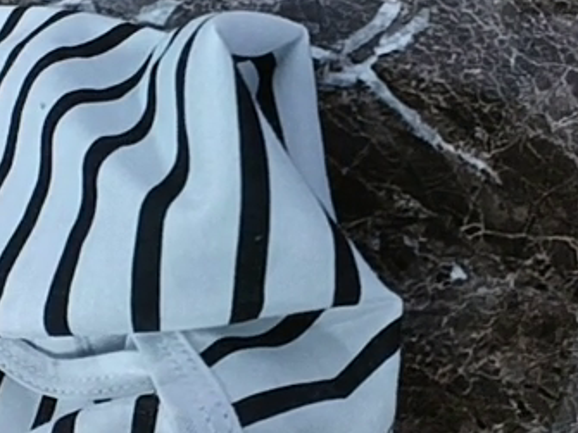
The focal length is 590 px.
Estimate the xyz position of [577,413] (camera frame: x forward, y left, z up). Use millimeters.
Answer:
(135, -74, -51)

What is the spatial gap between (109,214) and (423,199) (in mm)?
77

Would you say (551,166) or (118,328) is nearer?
(118,328)

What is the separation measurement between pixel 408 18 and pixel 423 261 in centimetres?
6.5

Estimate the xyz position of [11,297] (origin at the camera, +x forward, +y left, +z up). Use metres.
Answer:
(0.116, 0.059, -0.017)

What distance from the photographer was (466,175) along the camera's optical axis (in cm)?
14.6

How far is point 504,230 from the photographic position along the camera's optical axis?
0.469ft

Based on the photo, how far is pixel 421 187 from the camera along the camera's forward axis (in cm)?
14.6

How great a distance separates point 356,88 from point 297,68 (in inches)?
1.24

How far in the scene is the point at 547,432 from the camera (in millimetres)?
135

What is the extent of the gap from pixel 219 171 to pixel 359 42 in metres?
0.07

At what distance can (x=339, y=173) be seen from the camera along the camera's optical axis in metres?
0.15

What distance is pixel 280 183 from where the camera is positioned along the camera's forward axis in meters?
0.11

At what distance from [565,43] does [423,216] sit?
6.4 cm

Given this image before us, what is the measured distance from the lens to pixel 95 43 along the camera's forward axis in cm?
14.6

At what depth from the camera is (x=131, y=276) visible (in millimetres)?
108

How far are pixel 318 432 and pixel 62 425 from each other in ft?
0.17

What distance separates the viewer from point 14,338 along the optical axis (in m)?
0.11

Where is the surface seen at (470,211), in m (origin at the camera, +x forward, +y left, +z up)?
(0.144, -0.046, 0.001)

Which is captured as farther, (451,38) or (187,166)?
(451,38)

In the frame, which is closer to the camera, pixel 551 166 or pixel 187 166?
pixel 187 166
